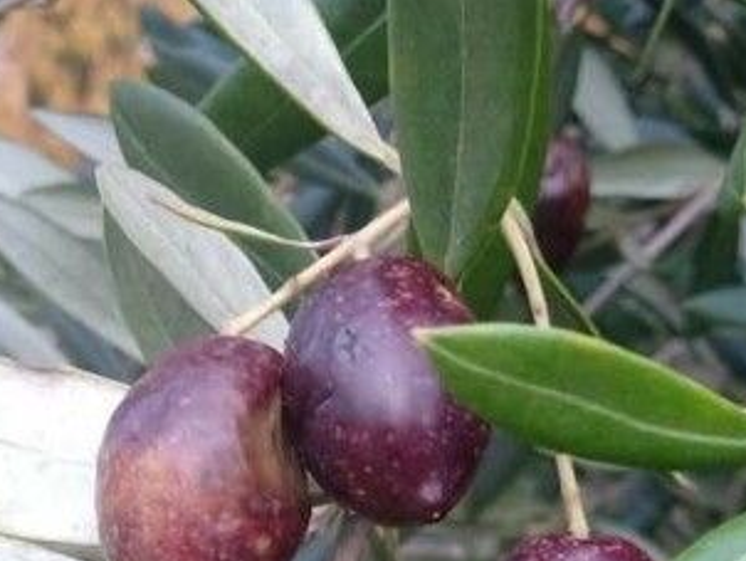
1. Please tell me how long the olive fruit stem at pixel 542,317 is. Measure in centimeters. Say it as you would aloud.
Three centimetres.
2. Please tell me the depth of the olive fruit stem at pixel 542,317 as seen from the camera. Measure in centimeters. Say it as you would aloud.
Twenty-two centimetres.
